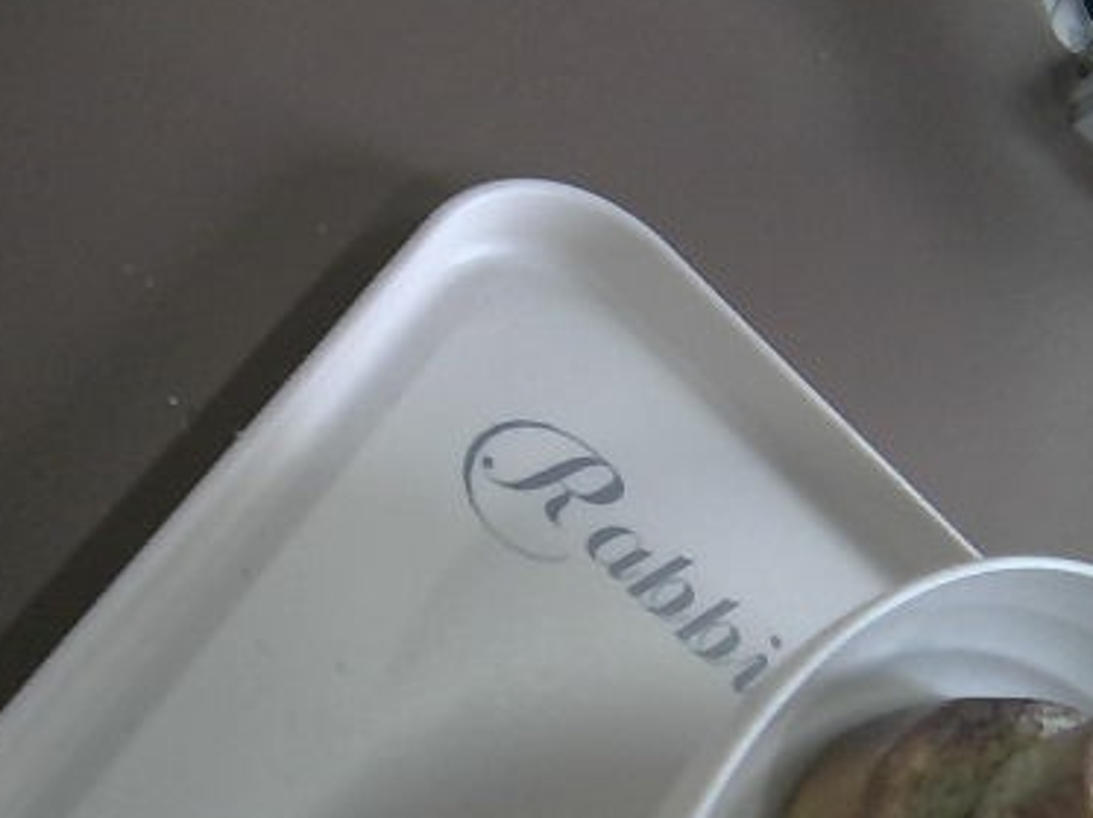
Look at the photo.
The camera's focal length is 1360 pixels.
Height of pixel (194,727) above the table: 0 inches.
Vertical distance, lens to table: 7 inches.
